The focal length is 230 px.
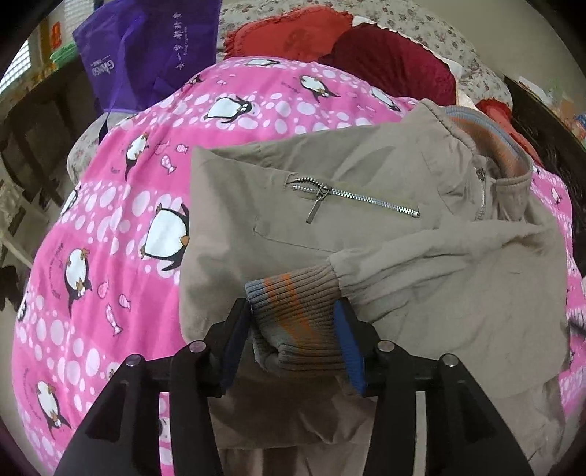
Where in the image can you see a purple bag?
(154, 48)

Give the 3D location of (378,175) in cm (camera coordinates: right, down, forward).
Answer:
(6.5, -5.4, 15.9)

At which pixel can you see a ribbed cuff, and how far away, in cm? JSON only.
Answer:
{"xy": [297, 322], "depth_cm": 11.0}

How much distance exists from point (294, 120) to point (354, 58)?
0.527 m

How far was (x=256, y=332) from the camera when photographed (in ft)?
0.356

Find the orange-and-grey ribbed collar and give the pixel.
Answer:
(494, 139)

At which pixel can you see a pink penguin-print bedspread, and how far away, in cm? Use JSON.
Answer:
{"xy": [121, 205], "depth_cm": 15.3}

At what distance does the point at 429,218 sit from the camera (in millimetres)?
155

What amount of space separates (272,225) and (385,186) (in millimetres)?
91

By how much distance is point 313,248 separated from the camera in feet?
0.476

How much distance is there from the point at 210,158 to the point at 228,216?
49 mm

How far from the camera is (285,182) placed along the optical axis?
15.6cm

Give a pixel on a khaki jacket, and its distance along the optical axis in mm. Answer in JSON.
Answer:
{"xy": [366, 227], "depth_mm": 152}

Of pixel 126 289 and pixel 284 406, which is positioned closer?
pixel 284 406

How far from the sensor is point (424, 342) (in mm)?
114

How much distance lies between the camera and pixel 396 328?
0.389 feet

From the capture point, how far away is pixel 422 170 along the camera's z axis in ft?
0.515

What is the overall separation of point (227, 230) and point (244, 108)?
0.473 ft

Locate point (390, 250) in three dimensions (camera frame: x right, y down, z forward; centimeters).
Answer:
(5.7, 0.3, 12.4)

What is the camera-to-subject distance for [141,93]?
0.962 ft

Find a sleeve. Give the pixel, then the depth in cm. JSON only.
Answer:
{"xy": [458, 264], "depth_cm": 12.7}

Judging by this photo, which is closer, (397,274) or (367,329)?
(367,329)

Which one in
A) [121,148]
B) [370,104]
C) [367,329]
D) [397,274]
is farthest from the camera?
[370,104]
